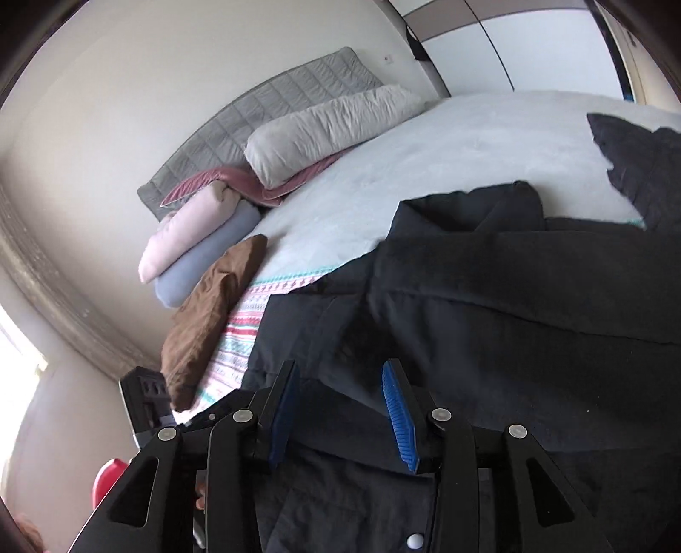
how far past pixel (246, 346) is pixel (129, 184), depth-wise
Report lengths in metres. 0.674
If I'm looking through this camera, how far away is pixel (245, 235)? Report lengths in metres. 1.097
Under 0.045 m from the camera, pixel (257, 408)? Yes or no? No
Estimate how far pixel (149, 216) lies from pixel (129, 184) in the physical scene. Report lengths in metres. 0.276
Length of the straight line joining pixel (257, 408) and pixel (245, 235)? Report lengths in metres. 1.138
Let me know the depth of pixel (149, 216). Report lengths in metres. 1.303
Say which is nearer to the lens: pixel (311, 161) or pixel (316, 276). pixel (316, 276)
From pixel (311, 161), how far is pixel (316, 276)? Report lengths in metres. 0.845
